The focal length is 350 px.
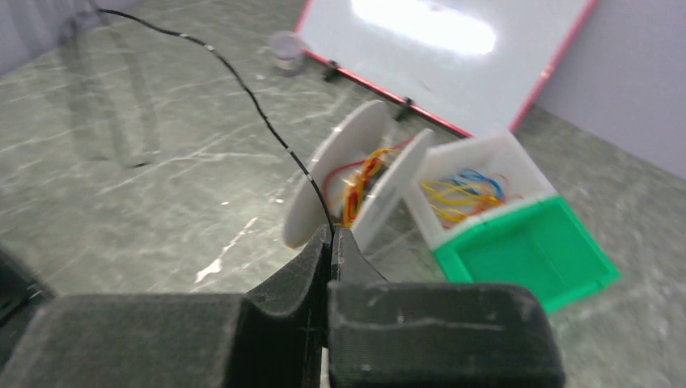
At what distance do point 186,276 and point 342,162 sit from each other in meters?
0.251

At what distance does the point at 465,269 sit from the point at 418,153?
17.1cm

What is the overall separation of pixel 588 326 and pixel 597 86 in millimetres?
396

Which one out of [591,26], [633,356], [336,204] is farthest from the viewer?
[591,26]

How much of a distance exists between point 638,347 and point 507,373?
585 millimetres

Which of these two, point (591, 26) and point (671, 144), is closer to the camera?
point (591, 26)

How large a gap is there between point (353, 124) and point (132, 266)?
1.090 feet

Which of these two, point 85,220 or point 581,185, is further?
point 581,185

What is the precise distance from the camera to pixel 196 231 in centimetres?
46.9

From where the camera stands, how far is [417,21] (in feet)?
1.881

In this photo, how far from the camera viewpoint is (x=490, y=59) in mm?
545

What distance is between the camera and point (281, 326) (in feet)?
0.150

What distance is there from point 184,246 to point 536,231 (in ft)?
1.604

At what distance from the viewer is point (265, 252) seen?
46.5cm

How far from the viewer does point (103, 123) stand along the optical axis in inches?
21.47

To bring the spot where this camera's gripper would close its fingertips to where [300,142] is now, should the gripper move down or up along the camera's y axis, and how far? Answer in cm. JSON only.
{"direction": "up", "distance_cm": 9.9}

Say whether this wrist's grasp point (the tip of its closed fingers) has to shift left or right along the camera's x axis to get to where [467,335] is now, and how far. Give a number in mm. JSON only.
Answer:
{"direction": "right", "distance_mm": 16}

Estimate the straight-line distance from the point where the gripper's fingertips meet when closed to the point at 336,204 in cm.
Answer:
23.7

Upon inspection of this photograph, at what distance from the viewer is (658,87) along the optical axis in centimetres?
54.3

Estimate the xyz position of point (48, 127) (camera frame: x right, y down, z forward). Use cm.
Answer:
(-46.1, -10.0, 53.1)

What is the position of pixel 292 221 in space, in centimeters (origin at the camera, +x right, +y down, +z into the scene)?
(-5.7, 2.9, 35.1)

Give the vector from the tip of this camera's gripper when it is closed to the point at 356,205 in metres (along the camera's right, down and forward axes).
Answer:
(0.013, -0.005, 0.222)

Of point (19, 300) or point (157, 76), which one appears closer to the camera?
point (19, 300)

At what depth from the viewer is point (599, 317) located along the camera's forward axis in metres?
0.466

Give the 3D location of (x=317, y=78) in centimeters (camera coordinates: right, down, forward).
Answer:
(-5.9, -21.0, 64.5)

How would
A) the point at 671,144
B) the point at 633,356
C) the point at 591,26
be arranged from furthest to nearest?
1. the point at 671,144
2. the point at 591,26
3. the point at 633,356

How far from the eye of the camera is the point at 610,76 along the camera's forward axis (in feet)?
1.867
